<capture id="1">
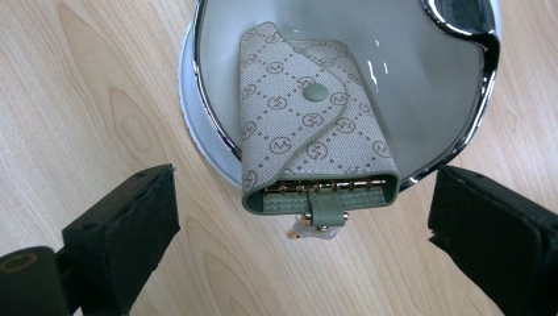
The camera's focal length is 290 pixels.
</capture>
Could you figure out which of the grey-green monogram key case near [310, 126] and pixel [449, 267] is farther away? Comparing the grey-green monogram key case near [310, 126] with pixel [449, 267], the object at greater depth is pixel [449, 267].
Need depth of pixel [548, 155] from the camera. Measured from the camera, pixel [548, 155] is 26.4 cm away.
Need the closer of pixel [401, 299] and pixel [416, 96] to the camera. Comparing how far pixel [401, 299] and pixel [416, 96] are from the camera, the nearer is pixel [416, 96].
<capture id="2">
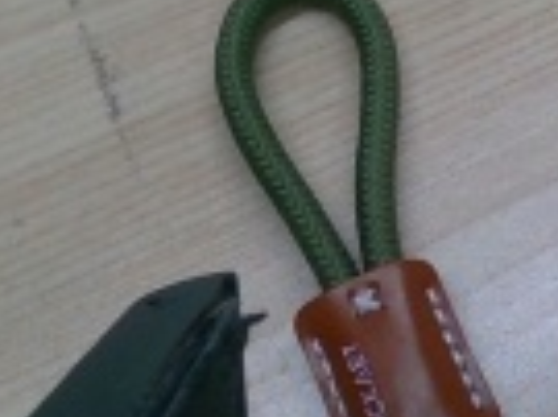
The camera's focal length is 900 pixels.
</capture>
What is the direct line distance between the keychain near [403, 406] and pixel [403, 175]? Taking depth into account, the keychain near [403, 406] and pixel [403, 175] are 4.5 cm apart.
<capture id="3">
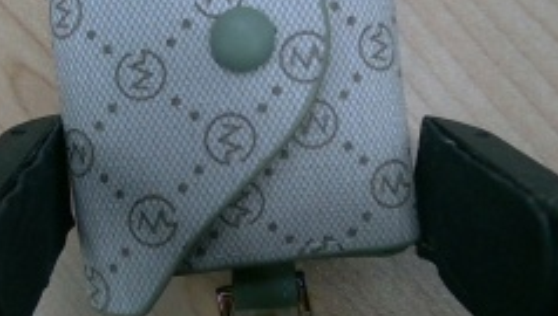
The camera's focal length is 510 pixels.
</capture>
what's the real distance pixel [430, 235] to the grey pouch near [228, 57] The segment joining pixel [430, 235] and the grey pouch near [228, 57] has a length of 4.6 cm.
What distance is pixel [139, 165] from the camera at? Pixel [139, 165] appears at a camera distance of 7.4 cm.
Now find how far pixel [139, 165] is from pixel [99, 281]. The estimated distance from pixel [139, 165] to pixel [99, 281] is 2.0 cm.
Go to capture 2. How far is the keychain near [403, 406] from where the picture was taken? From where the picture was taken, the keychain near [403, 406] is about 13.7 cm away.
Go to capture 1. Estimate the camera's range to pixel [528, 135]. The estimated depth of pixel [528, 135] from the camera is 25.8 cm.
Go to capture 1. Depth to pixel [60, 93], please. Pixel [60, 93] sits 17.4 cm from the camera.
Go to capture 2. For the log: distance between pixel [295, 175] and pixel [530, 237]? Pixel [295, 175] and pixel [530, 237] sit about 4.3 cm from each other.
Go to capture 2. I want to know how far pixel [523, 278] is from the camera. The z-distance from the camera to pixel [523, 278] is 15.0 cm.
